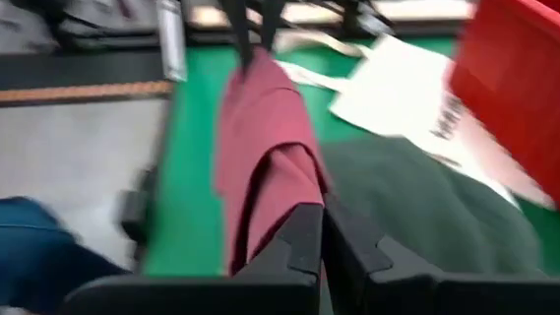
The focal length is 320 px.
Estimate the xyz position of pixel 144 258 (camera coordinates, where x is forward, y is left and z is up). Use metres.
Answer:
(0.385, 0.162, -0.121)

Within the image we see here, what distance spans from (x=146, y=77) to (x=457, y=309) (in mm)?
699

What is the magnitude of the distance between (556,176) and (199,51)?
65.5cm

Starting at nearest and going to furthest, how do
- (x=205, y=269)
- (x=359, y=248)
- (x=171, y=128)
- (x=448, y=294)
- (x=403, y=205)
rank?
(x=448, y=294) < (x=359, y=248) < (x=403, y=205) < (x=205, y=269) < (x=171, y=128)

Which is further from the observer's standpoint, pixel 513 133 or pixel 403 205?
pixel 513 133

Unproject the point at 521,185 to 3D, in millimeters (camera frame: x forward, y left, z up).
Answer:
(443, -345, -40)

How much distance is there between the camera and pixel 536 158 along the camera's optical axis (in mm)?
436

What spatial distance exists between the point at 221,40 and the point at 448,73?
1.505 ft

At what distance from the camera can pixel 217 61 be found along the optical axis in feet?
2.164

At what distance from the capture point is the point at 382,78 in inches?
24.07

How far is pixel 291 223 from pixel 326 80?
0.559 metres

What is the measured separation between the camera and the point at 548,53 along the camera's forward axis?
382 millimetres

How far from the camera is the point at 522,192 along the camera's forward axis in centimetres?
43.5

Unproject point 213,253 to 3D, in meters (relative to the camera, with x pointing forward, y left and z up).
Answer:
(0.389, 0.081, -0.116)

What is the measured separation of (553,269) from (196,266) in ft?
1.391

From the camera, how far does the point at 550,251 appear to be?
15.02 inches

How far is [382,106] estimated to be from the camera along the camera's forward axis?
558 mm

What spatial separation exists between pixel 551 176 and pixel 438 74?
0.285 m

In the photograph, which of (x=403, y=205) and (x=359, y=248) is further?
(x=403, y=205)

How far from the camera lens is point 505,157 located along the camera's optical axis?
478 millimetres

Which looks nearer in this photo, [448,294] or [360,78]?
[448,294]

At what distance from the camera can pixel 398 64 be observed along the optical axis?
25.28 inches

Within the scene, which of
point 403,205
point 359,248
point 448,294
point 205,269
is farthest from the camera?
point 205,269
